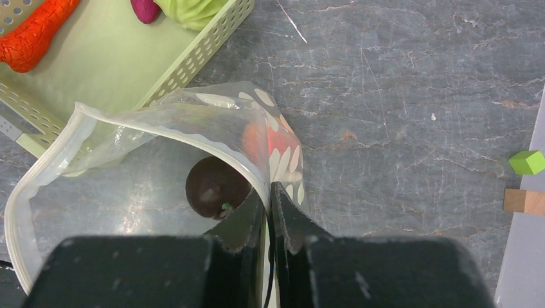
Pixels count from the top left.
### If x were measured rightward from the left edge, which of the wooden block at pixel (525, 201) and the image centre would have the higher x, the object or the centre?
the object

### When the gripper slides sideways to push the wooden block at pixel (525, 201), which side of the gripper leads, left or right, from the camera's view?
right

